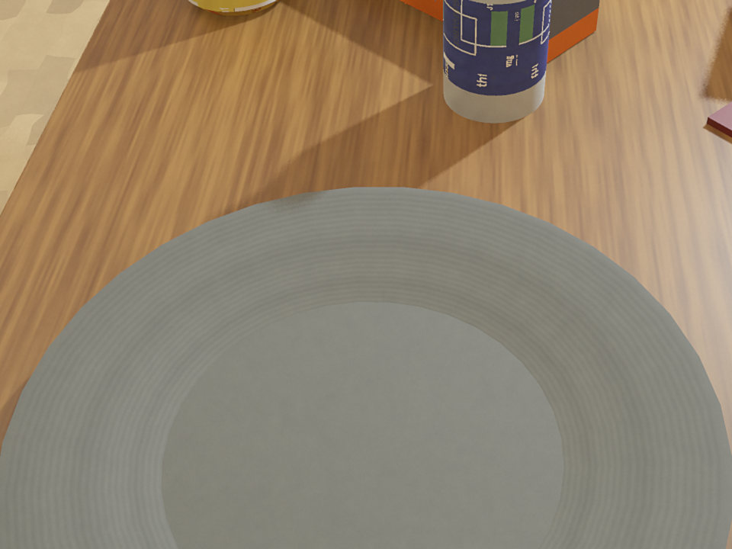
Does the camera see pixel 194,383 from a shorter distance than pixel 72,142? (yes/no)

Yes

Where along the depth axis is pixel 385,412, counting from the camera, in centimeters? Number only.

33.9

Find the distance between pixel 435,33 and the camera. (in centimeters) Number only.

50.5

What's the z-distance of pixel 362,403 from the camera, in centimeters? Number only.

34.3

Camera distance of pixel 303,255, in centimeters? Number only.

38.4

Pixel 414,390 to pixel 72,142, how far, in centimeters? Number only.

21.5

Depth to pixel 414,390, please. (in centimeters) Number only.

34.5

